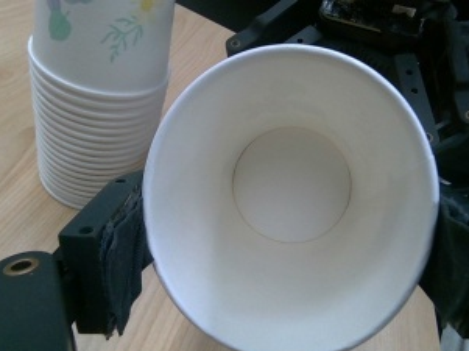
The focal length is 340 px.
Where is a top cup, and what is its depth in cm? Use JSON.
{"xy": [100, 39], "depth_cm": 14.8}
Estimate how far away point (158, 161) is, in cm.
8.4
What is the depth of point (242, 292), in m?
0.09
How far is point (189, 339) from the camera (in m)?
0.20
